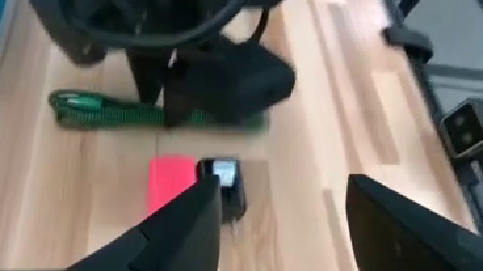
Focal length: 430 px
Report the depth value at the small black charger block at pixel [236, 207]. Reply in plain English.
The range from the camera to the small black charger block at pixel [236, 207] is 11.4 in.

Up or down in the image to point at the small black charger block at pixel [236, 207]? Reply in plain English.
To be aimed dead at the small black charger block at pixel [236, 207], I should move in my camera view down.

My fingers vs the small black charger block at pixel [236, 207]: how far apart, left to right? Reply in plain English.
The sideways correction needed to align the end effector with the small black charger block at pixel [236, 207] is 0.8 in to the left.

